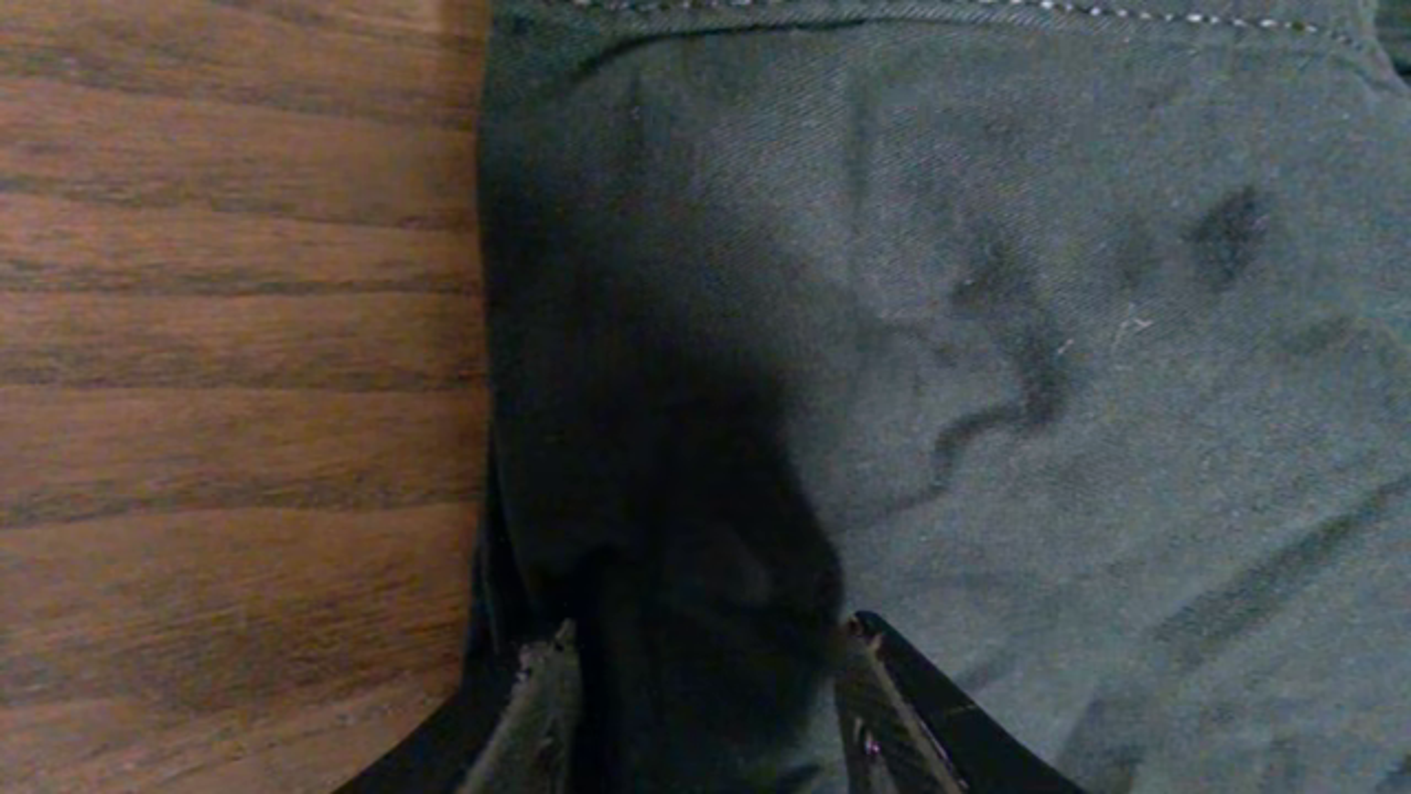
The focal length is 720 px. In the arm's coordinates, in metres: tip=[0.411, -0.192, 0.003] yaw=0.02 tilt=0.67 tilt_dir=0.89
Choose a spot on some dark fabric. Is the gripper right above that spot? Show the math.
Dark fabric: pixel (949, 265)
Going straight down, the gripper lands at: (691, 643)
Error right in the image ≈ 0.045 m
Error up in the image ≈ 0.057 m
Image right, in the arm's axes = (cos(yaw), sin(yaw)) = (cos(0.02), sin(0.02)) = (1.000, 0.020)
Image up, in the arm's axes = (-sin(yaw), cos(yaw)) = (-0.020, 1.000)
Move = error right * image right + error up * image up = 0.045 * (1.000, 0.020) + 0.057 * (-0.020, 1.000) = (0.044, 0.058) m
Goal = tip + move = (0.411, -0.192) + (0.044, 0.058) = (0.455, -0.134) m
Distance to move = sqrt(0.044^2 + 0.058^2) = 0.073 m
Lined up (within 0.02 m)? 0.073 >= 0.02, so no
